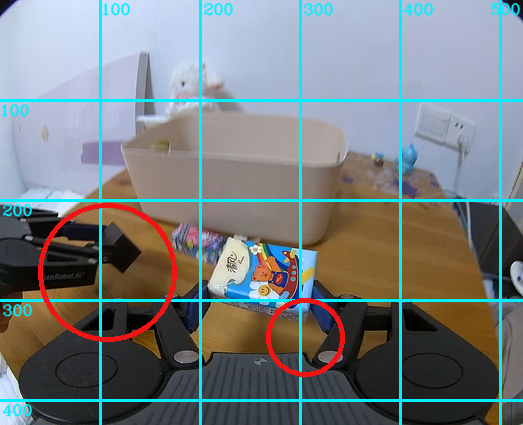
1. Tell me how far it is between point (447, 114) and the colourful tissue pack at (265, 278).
640 mm
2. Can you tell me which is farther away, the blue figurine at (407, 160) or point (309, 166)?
the blue figurine at (407, 160)
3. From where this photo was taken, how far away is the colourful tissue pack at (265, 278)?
133 mm
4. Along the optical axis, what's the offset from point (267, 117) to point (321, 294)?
-277 mm
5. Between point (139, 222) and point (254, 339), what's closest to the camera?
point (254, 339)
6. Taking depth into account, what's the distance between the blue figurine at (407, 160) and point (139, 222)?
574 mm
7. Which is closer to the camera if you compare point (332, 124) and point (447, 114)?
point (332, 124)
